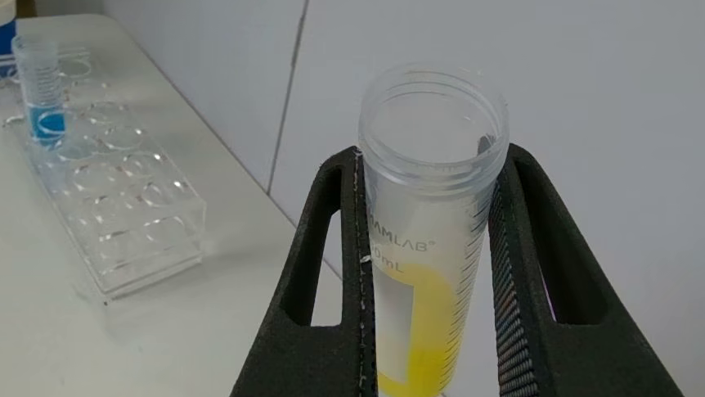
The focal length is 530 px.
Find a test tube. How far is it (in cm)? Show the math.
Pixel: (35, 50)
Edge pixels: (33, 35), (45, 146)
Span in pixels = sqrt((45 - 33)^2 + (146 - 35)^2) = 112 px
True span ≈ 9.8 cm
Distance from the camera = focal length * true span / span in pixels = 530 * 9.8 / 112 = 46.4 cm
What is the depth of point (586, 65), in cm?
26.9
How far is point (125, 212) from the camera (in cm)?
46.6
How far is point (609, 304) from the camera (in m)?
0.083
